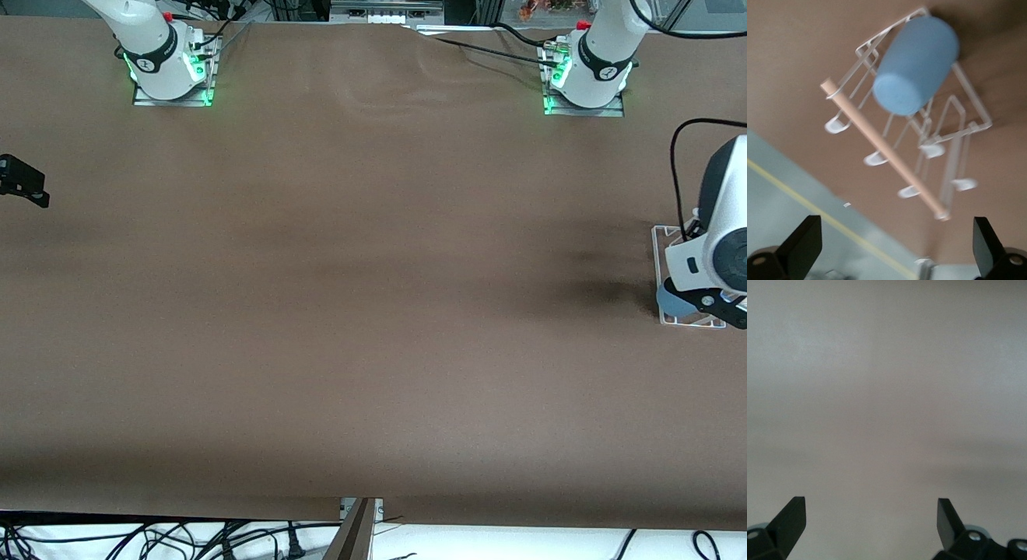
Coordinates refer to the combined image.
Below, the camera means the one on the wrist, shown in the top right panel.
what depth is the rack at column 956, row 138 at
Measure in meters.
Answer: 0.472
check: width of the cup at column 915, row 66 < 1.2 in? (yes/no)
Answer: No
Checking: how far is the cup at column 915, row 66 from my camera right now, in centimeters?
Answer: 26.4
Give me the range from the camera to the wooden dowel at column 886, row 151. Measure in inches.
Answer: 11.6
